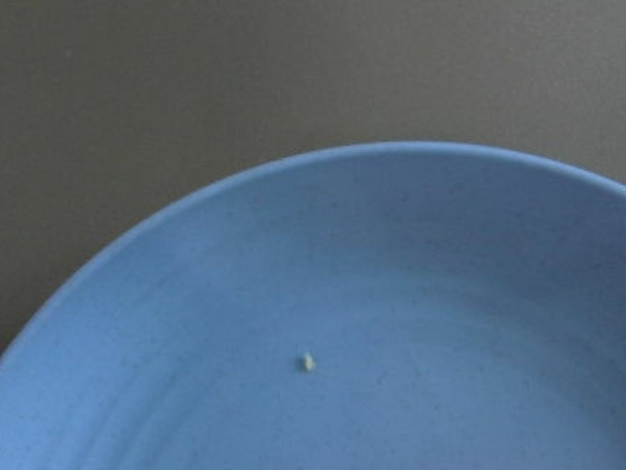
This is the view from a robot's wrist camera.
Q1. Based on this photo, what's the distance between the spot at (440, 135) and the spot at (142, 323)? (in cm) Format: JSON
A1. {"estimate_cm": 9.6}

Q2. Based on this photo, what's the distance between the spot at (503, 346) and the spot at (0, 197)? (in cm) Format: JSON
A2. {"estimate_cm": 14.9}

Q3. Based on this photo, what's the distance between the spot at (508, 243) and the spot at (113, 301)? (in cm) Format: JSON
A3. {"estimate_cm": 9.7}

